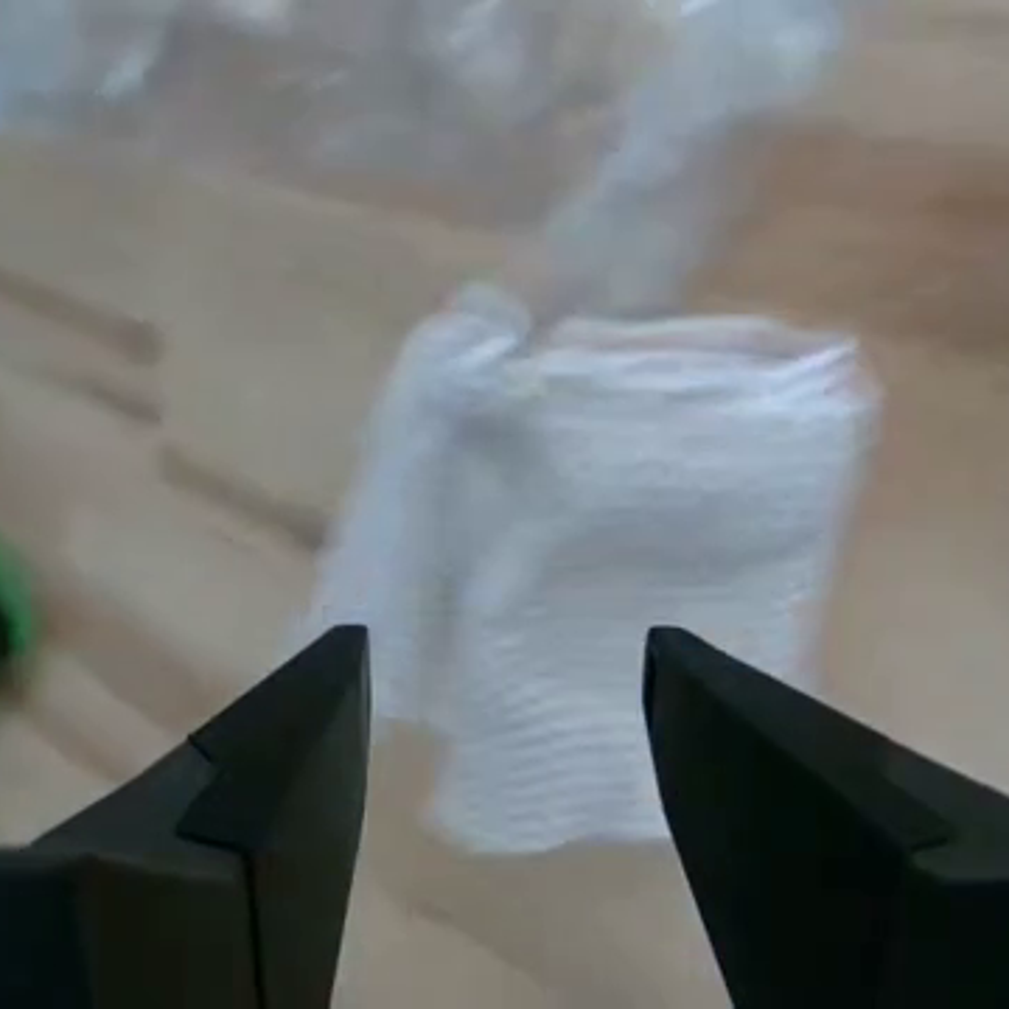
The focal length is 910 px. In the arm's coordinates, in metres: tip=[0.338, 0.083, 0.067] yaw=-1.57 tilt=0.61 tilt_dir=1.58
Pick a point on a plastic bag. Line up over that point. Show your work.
Plastic bag: at (545, 116)
Where the gripper would land: (723, 486)
Error right in the image ≈ -0.040 m
Error up in the image ≈ 0.065 m
Image right, in the arm's axes = (cos(yaw), sin(yaw)) = (cos(-1.57), sin(-1.57)) = (0.001, -1.000)
Image up, in the arm's axes = (-sin(yaw), cos(yaw)) = (1.000, 0.001)
Move = error right * image right + error up * image up = -0.040 * (0.001, -1.000) + 0.065 * (1.000, 0.001) = (0.065, 0.040) m
Goal = tip + move = (0.338, 0.083) + (0.065, 0.040) = (0.403, 0.123) m
Distance to move = sqrt(0.065^2 + 0.040^2) = 0.076 m
Lined up already (within 0.02 m)? 0.076 >= 0.02, so no
